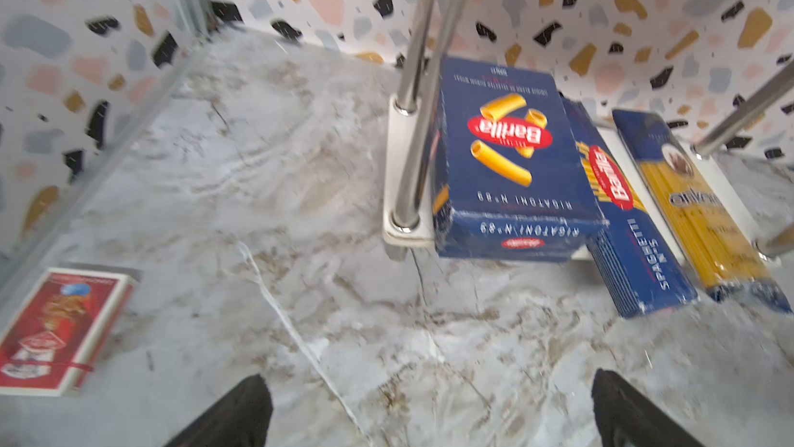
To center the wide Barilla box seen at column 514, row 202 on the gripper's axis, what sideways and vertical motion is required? right 6.8 cm; down 3.2 cm
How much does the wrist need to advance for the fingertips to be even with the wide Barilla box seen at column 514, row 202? about 18.2 cm
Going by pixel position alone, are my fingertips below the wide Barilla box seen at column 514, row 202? yes
